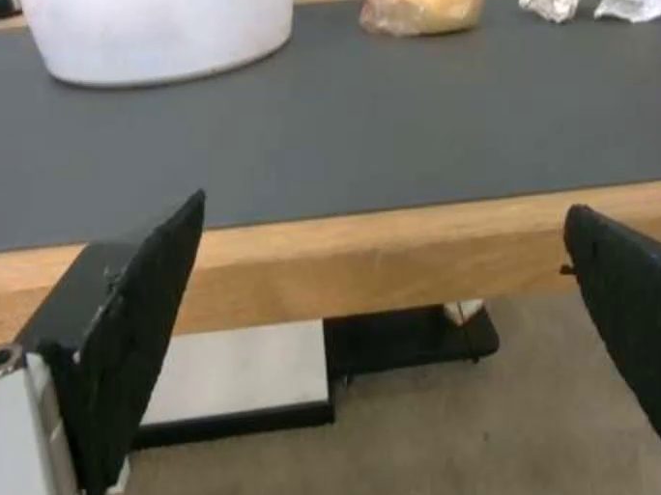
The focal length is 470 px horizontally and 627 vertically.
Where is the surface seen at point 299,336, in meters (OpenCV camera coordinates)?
(-0.070, 0.150, 1.085)

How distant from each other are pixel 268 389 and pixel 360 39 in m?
0.84

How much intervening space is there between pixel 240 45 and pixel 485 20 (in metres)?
0.23

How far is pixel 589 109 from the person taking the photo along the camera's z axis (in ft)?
0.82

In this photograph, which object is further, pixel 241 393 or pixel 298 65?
pixel 241 393

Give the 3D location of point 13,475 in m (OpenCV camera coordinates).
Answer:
(-0.042, 0.023, 0.064)

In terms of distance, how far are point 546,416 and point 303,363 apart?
1.901 feet

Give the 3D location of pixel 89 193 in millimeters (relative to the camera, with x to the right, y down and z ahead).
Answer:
(-110, -19, 218)

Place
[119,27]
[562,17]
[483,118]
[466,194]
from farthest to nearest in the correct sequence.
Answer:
[562,17]
[119,27]
[483,118]
[466,194]

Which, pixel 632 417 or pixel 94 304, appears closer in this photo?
pixel 94 304

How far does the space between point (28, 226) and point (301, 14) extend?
0.35m

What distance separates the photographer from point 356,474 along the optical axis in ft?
3.44

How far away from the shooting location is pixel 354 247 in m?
0.18

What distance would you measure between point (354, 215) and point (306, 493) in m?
0.93

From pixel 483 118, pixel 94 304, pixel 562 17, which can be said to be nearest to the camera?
pixel 94 304

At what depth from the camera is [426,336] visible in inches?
48.26

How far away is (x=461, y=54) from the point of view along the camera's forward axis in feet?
1.12

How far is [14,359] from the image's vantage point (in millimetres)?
77

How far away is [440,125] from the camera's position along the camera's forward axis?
0.25 m

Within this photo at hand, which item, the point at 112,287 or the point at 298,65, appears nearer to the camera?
the point at 112,287

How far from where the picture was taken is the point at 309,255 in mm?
182

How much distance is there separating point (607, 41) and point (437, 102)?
0.17 metres

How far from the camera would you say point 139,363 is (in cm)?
9.8
